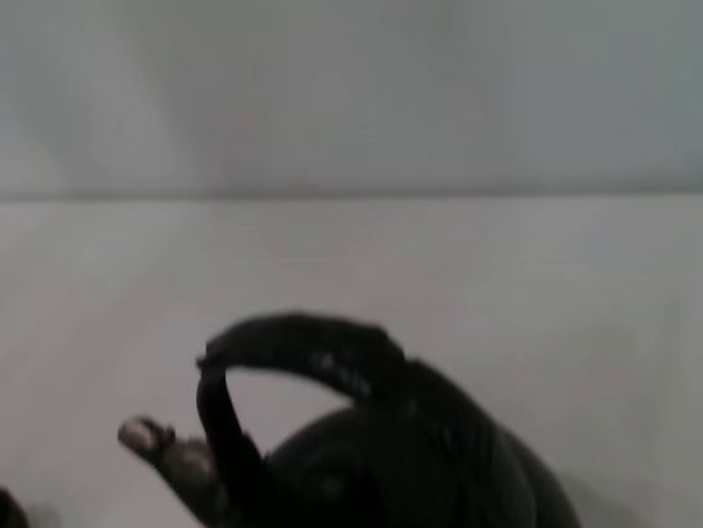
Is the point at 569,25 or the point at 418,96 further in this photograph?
the point at 418,96

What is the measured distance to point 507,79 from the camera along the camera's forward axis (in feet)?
1.53

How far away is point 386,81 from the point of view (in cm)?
50.4

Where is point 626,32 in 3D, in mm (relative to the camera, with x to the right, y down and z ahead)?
(150, -127, 413)

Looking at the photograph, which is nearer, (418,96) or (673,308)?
(673,308)

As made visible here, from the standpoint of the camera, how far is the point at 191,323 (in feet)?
1.71

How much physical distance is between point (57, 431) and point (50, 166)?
34.3 centimetres

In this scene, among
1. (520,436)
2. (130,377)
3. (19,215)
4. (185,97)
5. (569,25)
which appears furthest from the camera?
(19,215)

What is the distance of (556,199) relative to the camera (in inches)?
19.36

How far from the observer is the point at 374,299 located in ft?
1.56

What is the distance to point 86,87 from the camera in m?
0.64

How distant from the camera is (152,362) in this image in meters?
0.50

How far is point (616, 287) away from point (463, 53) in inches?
6.68

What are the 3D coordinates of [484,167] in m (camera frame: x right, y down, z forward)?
(0.092, -0.066, 0.520)

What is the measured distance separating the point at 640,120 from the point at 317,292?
226mm

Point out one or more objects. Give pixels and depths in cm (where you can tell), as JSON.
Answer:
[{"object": "grey wall", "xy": [369, 66], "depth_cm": 50.2}, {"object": "teapot", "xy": [406, 482]}]

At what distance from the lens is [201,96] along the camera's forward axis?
0.59m

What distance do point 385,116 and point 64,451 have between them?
29.5cm
